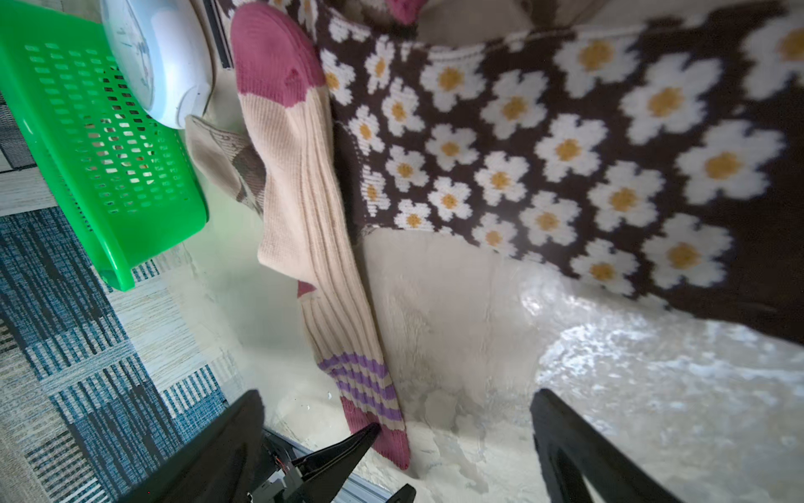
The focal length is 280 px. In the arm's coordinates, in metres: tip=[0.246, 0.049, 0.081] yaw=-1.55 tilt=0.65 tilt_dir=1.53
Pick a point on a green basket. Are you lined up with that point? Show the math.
Green basket: pixel (115, 168)
Spot straight below the gripper: (483, 305)
Gap right in the image ≈ -0.318 m
Gap up in the image ≈ 0.040 m
Image right, in the arm's axes = (cos(yaw), sin(yaw)) = (cos(-1.55), sin(-1.55)) = (0.021, -1.000)
Image up, in the arm's axes = (-sin(yaw), cos(yaw)) = (1.000, 0.021)
Move = gap right × image right + gap up × image up = -0.318 × (0.021, -1.000) + 0.040 × (1.000, 0.021) = (0.033, 0.319) m
Target = tip + move = (0.246, 0.049) + (0.033, 0.319) = (0.279, 0.368) m
Length of the move = √(0.033² + 0.319²) = 0.321 m
Lined up (within 0.02 m)? 0.321 ≥ 0.02, so no
